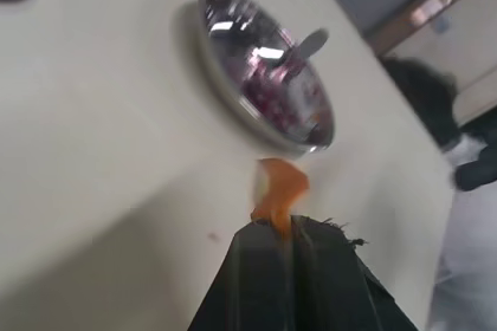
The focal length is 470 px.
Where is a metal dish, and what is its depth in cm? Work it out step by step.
Location: (271, 88)
Edge pixels: (198, 9), (330, 141)
Size in the image = √((330 − 198)² + (141 − 9)²) = 187 px
True size ≈ 13.4 cm
Depth = focal length × true size ÷ size in the image = 470 × 13.4 ÷ 187 = 33.7 cm
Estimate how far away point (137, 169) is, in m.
0.227
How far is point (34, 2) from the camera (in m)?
0.233
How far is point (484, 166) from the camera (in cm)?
20.8
